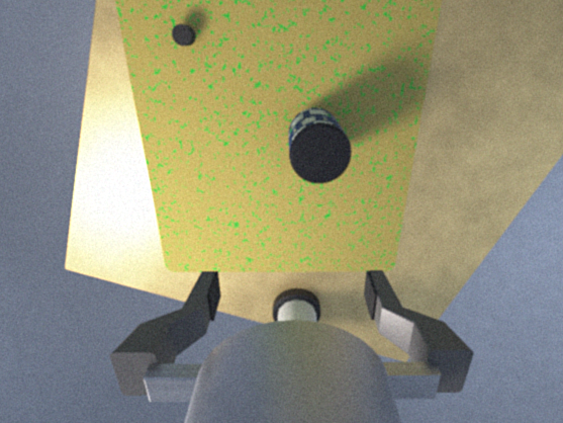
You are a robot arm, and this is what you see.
Tell me the sideways distance I'd have to cover to line up with the cap.
(A) 131 millimetres left
(B) 131 millimetres right
A
What's the vertical misalignment between the gripper heading and the cap, seen in the wrist cam?
(A) 108 millimetres up
(B) 108 millimetres down
A
how much to move the arm left or right and up or down so it lines up with the surface at (343, 86)
(A) 71 millimetres left, then 47 millimetres up
(B) 71 millimetres right, then 47 millimetres down
(C) 71 millimetres right, then 47 millimetres up
(D) 71 millimetres left, then 47 millimetres down
C
How far must I translate sideways so my jaws align with the surface at (306, 104)?
(A) 21 millimetres left
(B) 21 millimetres right
B
Do I correct left or right to get aligned with the can?
(A) left
(B) right
B
Estimate the distance from the camera to the cap.
(A) 262 millimetres
(B) 423 millimetres
B
gripper has to go left to reach the surface at (248, 139)?
(A) Yes
(B) No
A
Vertical offset of the surface at (306, 104) w.r.t. gripper axis, end-effector frame.
(A) 23 millimetres up
(B) 23 millimetres down
A
